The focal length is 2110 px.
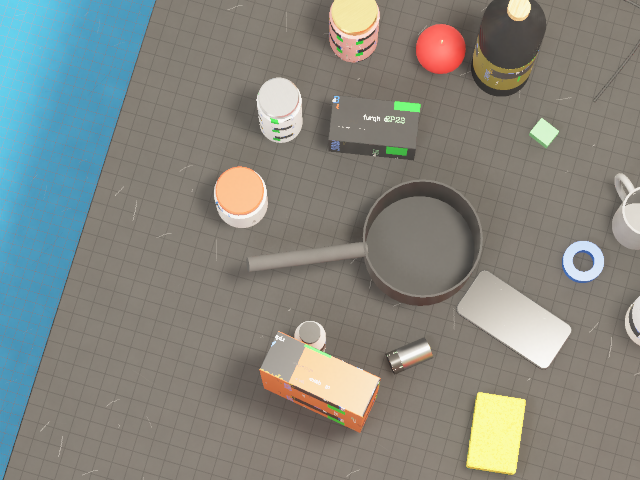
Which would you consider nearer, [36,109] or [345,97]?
[345,97]

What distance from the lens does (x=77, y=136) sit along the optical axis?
3.793 meters

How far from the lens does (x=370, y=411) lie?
9.979ft

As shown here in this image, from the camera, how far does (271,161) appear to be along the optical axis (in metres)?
3.109

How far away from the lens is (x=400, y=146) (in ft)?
9.961

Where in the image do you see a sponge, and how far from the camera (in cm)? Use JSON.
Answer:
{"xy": [495, 433], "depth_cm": 299.8}

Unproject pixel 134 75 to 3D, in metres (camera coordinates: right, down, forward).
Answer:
(-0.275, -0.244, 3.134)

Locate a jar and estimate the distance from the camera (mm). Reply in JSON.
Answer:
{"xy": [354, 29], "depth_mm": 2990}

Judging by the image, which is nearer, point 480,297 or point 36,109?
point 480,297

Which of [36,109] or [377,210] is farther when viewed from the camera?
[36,109]

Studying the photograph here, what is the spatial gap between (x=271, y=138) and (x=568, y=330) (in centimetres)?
51.4

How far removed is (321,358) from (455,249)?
1.141 ft

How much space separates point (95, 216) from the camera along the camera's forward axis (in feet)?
10.155

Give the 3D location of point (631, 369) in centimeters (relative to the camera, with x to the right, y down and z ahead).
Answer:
(45.0, 18.7, 305.2)

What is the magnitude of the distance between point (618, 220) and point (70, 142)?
46.19 inches

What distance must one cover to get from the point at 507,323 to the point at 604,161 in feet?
0.929

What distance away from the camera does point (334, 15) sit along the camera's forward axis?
2994 millimetres

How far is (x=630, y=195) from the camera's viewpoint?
2991mm

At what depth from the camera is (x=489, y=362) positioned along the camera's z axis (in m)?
3.054
